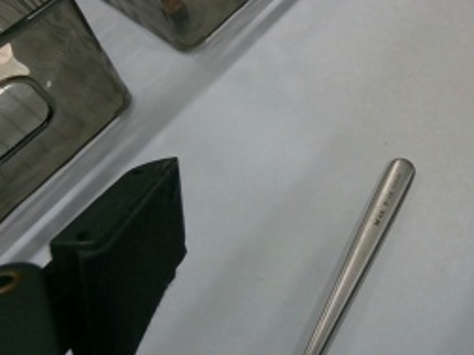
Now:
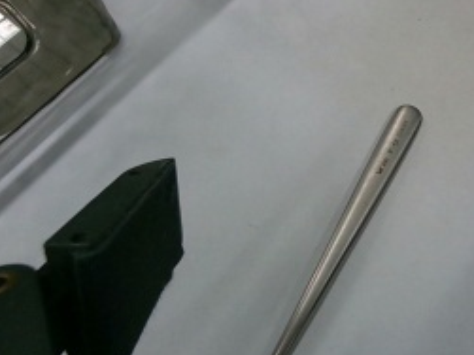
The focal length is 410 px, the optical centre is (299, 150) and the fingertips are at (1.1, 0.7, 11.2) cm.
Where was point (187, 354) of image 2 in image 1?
out of view
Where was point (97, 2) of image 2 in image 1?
[111, 71]
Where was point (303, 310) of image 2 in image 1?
[315, 347]
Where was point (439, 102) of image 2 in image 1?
[429, 155]
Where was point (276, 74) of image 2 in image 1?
[277, 131]
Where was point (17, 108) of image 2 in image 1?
[36, 171]
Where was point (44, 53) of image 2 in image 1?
[62, 119]
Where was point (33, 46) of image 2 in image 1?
[54, 115]
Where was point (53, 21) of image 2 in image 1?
[73, 91]
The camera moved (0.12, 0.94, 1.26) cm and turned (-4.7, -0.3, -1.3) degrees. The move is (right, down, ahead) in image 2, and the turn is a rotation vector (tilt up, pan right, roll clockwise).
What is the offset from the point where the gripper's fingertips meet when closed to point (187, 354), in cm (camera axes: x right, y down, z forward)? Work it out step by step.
Match in image 1: out of view, so can't triangulate
Depth: about 15.1 cm
Right of the camera = (x - centre x) * depth / focal length = (187 - 299) * 15.1 / 410 = -4.1 cm
Down from the camera = (y - centre y) * depth / focal length = (354 - 150) * 15.1 / 410 = 7.5 cm
Offset = (right, down, depth) - fingertips = (-4.1, 7.5, 15.1) - (1.1, 0.7, 11.2) = (-5.2, 6.8, 3.9) cm
Is that point where the fingertips would close? no
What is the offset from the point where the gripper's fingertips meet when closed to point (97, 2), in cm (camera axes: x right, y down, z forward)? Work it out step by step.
Match in image 1: (111, 71)
Lens distortion: small
Corrected for the turn = (111, 71) rotated by (4.7, 0.3, 1.3) degrees = (112, 31)
Shift in y = 31 - 2 = 29 px
Pixels from centre = 31 - 150 = -119 px
Depth = (focal length * move down - pixels from centre * move ahead) / shift = (410 * 0.94 - (-119) * 1.26) / 29 = (385.4 - (-149.94)) / 29 = 535.34 / 29 = 18.5 cm
Right of the camera = (x - centre x) * depth / focal length = (97 - 299) * 18.5 / 410 = -9.1 cm
Down from the camera = (y - centre y) * depth / focal length = (2 - 150) * 18.5 / 410 = -6.7 cm
Offset = (right, down, depth) - fingertips = (-9.1, -6.7, 18.5) - (1.1, 0.7, 11.2) = (-10.2, -7.4, 7.3) cm
Is that point where the fingertips would close? no
